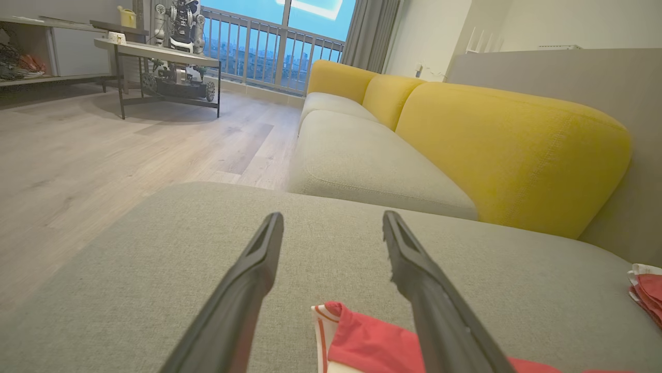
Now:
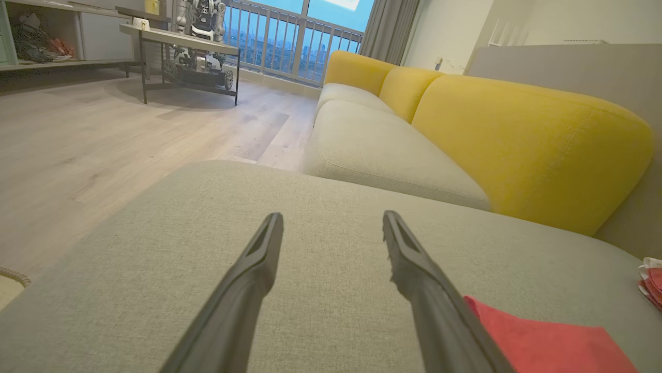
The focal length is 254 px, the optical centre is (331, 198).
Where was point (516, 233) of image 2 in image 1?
[505, 244]
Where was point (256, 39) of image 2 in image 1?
[237, 49]
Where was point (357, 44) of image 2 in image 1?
[338, 53]
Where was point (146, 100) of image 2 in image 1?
[124, 116]
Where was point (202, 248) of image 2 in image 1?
[177, 290]
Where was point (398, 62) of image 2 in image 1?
[380, 70]
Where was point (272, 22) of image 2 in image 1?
[252, 32]
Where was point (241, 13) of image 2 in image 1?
[221, 24]
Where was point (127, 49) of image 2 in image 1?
[103, 64]
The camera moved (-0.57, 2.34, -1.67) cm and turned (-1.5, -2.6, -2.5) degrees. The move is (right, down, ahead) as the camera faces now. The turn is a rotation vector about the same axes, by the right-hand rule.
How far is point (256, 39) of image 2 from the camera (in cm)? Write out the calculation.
In image 1: (237, 49)
Lens distortion: small
Corrected for the turn = (237, 49) rotated by (1.5, 2.6, 2.5) degrees = (255, 39)
Shift in x = 255 - 256 = -1 px, too small to triangulate
Estimated depth ≈ 363.6 cm
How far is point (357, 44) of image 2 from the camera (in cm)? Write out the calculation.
In image 1: (338, 53)
Lens distortion: small
Corrected for the turn = (338, 53) rotated by (1.5, 2.6, 2.5) degrees = (356, 44)
Shift in x = 356 - 357 = -1 px, too small to triangulate
Estimated depth ≈ 364.3 cm
